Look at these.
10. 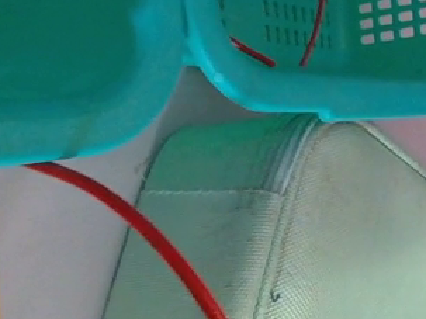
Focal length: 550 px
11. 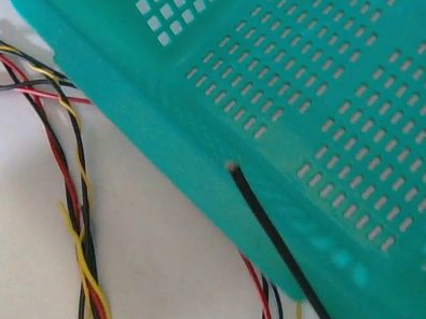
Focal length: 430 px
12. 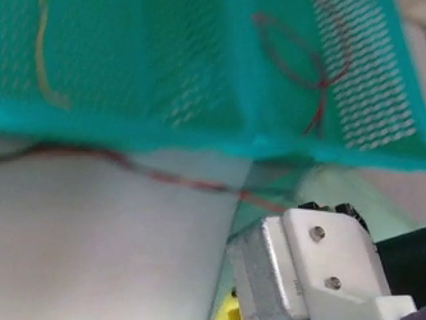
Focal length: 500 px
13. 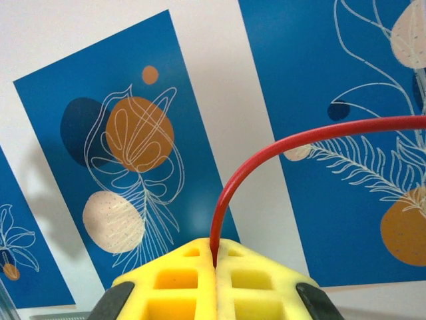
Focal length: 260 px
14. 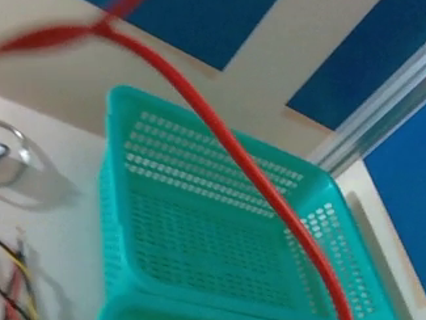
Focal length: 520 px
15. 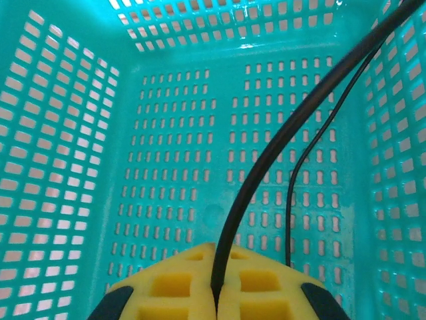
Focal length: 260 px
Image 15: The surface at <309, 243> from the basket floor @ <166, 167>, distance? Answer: 119 millimeters
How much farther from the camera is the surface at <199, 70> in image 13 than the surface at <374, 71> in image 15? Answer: 328 millimeters
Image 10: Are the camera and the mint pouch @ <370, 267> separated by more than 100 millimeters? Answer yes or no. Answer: yes
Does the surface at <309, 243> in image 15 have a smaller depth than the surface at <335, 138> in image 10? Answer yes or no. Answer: yes
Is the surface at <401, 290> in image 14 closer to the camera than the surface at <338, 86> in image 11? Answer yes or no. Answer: no
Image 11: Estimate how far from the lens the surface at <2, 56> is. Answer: 320 millimeters
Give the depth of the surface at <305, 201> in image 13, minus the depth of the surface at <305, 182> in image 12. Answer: 71 millimeters
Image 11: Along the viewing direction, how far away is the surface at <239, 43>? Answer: 283 millimeters
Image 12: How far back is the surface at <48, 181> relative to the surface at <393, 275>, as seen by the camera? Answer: 150 millimeters
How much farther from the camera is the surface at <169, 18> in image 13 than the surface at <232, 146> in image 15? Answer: 276 millimeters
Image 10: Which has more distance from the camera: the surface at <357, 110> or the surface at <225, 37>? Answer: the surface at <357, 110>
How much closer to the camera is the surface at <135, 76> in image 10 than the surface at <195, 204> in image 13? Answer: 427 millimeters
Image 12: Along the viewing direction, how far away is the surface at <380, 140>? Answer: 595 millimeters
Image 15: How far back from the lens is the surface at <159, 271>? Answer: 72 millimeters
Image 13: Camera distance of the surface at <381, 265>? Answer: 503 millimeters
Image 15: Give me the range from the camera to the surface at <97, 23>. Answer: 213 millimeters
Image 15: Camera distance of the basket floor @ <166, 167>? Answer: 212 millimeters
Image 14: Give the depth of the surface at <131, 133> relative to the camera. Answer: 588 millimeters
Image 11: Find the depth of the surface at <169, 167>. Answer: 155 millimeters
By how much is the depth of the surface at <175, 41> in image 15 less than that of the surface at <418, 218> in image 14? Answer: 431 millimeters
